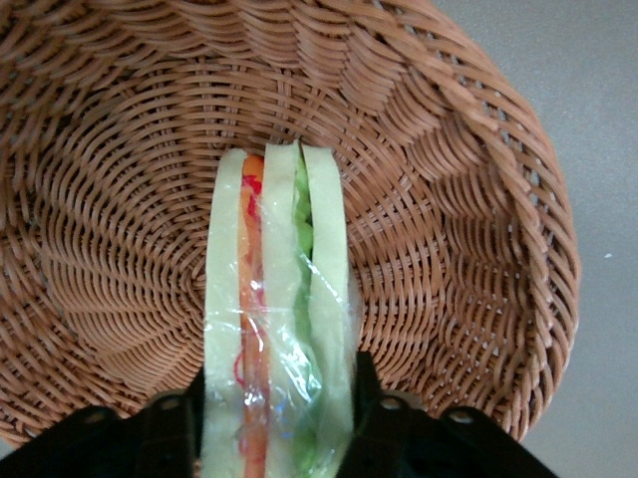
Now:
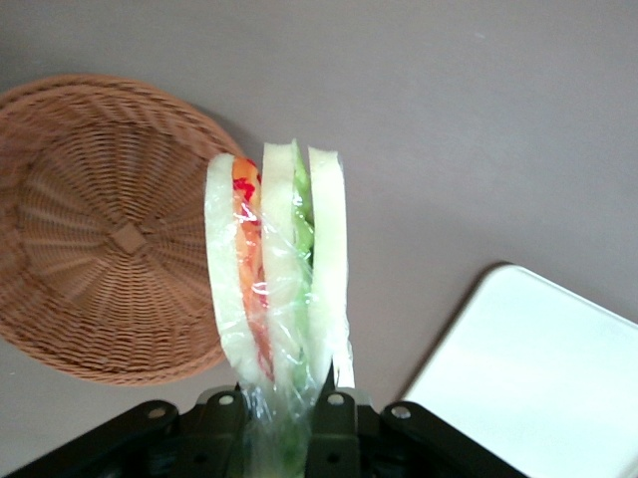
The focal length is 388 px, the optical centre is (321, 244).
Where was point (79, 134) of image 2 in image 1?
[176, 75]
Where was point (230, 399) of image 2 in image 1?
on the gripper
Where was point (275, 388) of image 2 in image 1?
moved
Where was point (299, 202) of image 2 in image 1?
moved
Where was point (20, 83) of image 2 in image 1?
out of view
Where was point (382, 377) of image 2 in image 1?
out of view
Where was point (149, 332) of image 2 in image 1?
hidden
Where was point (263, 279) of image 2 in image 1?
moved
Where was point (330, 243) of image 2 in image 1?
moved
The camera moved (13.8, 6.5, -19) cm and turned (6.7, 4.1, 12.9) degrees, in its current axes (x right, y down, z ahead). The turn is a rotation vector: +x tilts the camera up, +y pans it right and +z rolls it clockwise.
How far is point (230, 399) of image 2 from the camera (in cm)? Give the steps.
Same point in image 1: it moves with the camera, so can't triangulate
Depth by eye ≈ 11.6 cm
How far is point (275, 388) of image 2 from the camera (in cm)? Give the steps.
Same point in image 1: it moved, so can't triangulate
Depth by eye ≈ 11.8 cm
